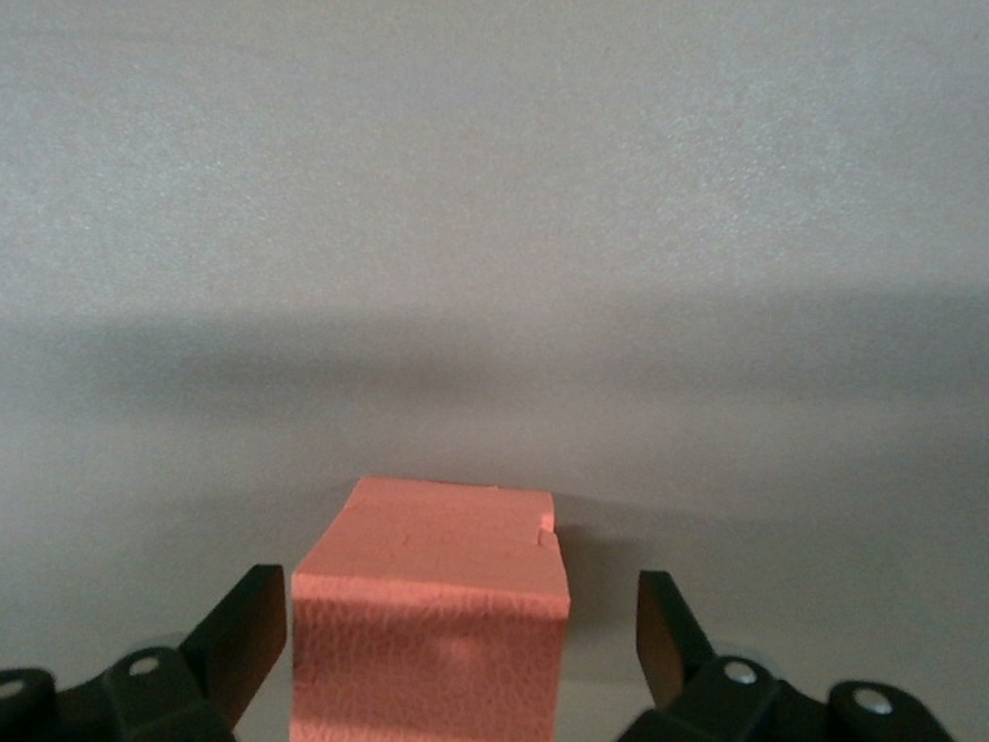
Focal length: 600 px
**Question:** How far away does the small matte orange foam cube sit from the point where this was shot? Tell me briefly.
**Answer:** Estimated at 11.8 centimeters.

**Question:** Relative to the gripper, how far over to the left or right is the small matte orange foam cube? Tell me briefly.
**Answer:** Maybe 0.3 centimeters left.

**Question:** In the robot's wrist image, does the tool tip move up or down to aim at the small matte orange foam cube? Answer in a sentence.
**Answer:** That's a move up.

